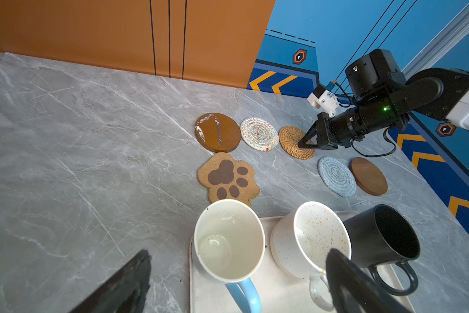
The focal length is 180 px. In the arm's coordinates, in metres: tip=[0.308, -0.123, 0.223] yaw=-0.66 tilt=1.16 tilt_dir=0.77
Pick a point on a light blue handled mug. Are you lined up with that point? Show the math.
Light blue handled mug: at (228, 238)
Going straight down, the gripper lands at: (193, 291)
Error right in the image ≈ 0.046 m
Error up in the image ≈ 0.066 m
Image right, in the arm's axes = (cos(yaw), sin(yaw)) = (cos(-0.66), sin(-0.66)) = (0.790, -0.613)
Image up, in the arm's axes = (-sin(yaw), cos(yaw)) = (0.613, 0.790)
Move = error right * image right + error up * image up = 0.046 * (0.790, -0.613) + 0.066 * (0.613, 0.790) = (0.077, 0.024) m
Target = tip + move = (0.308, -0.123) + (0.077, 0.024) = (0.385, -0.099) m
Distance to move = sqrt(0.077^2 + 0.024^2) = 0.081 m
Lined up (within 0.02 m)? 0.081 >= 0.02, so no
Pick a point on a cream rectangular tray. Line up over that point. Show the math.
Cream rectangular tray: at (280, 292)
Going straight down, the gripper lands at: (193, 291)
Error right in the image ≈ 0.137 m
Error up in the image ≈ 0.001 m
Image right, in the arm's axes = (cos(yaw), sin(yaw)) = (cos(-0.66), sin(-0.66)) = (0.790, -0.613)
Image up, in the arm's axes = (-sin(yaw), cos(yaw)) = (0.613, 0.790)
Move = error right * image right + error up * image up = 0.137 * (0.790, -0.613) + 0.001 * (0.613, 0.790) = (0.109, -0.083) m
Target = tip + move = (0.308, -0.123) + (0.109, -0.083) = (0.417, -0.206) m
Distance to move = sqrt(0.109^2 + (-0.083)^2) = 0.137 m
Lined up before the move (within 0.02 m)? 0.137 >= 0.02, so no
